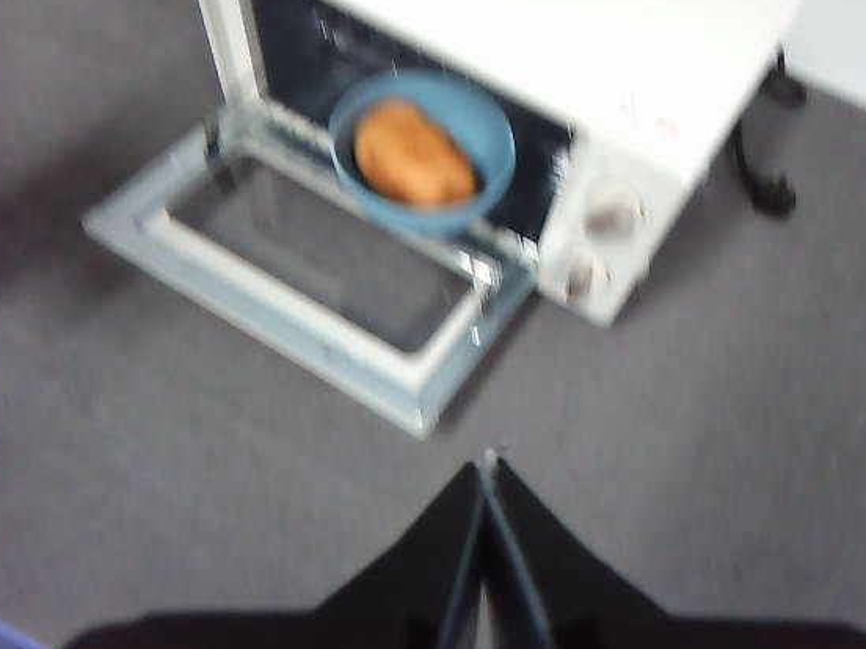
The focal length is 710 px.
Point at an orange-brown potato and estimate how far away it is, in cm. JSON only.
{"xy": [413, 154], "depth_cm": 45.0}
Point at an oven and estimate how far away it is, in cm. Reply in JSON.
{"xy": [604, 47], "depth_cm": 42.4}
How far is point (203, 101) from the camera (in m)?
0.628
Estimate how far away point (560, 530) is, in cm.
10.2
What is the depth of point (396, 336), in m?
0.549
